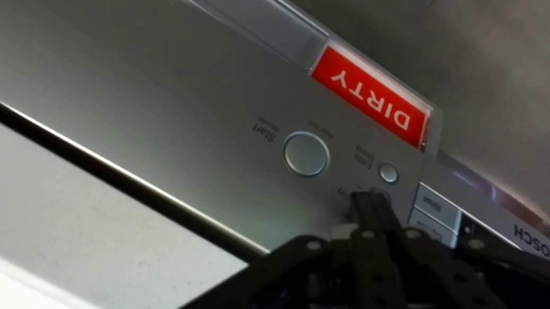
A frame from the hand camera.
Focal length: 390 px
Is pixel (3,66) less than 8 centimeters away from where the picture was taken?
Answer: no
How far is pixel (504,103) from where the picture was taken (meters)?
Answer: The camera is 0.859 meters from pixel (504,103).
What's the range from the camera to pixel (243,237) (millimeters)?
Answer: About 157 millimeters.
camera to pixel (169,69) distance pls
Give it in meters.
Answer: I'd say 0.177 meters.
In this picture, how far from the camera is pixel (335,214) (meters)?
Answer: Roughly 0.172 meters from the viewpoint.
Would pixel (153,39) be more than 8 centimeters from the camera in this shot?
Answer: yes
